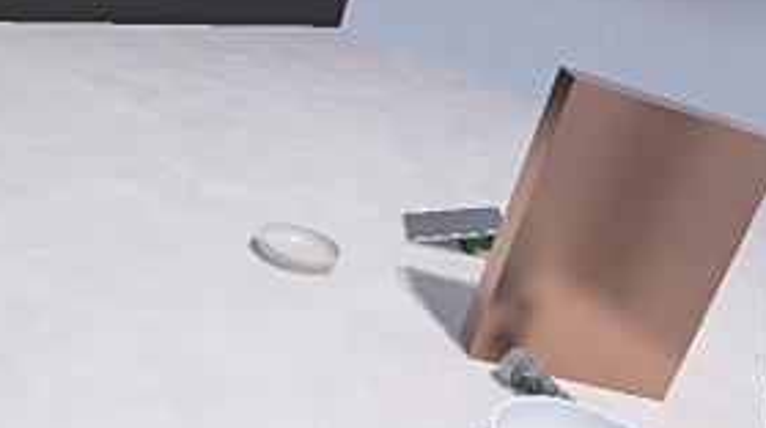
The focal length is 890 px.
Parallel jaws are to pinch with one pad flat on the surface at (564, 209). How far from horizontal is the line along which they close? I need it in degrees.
~0°
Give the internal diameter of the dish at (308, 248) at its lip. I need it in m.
~0.073 m
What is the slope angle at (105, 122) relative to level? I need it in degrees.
~0°
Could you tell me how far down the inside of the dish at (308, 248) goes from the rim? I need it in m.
~0.013 m
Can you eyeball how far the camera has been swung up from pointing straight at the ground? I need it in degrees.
~72°
